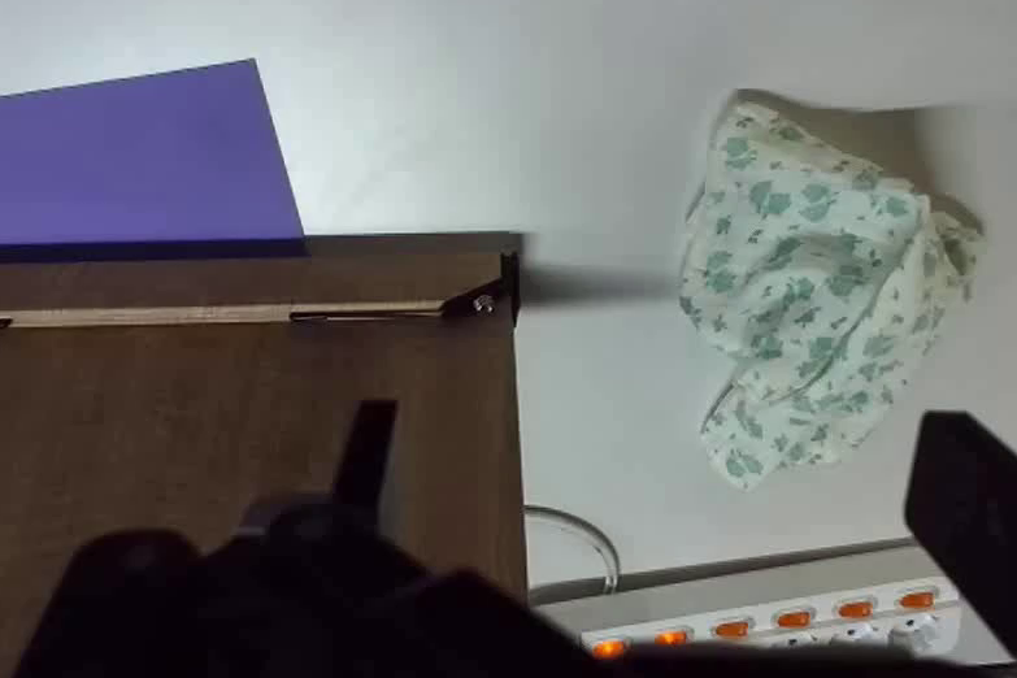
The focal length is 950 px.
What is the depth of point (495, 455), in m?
0.48
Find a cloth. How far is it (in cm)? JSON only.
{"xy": [826, 270], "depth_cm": 51.6}
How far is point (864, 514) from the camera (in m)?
0.68
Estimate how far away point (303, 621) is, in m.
0.11
